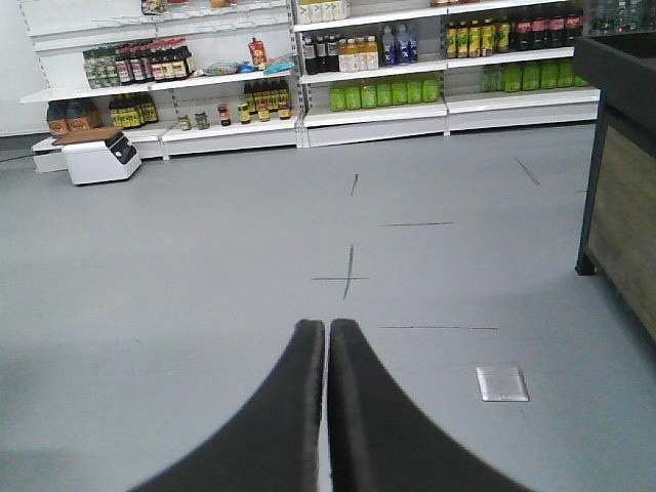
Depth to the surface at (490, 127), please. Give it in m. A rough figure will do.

3.18m

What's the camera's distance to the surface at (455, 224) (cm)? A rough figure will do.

214cm

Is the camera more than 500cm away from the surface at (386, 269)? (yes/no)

no

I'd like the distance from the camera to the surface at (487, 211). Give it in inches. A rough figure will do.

87in

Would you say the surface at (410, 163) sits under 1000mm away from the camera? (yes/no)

no

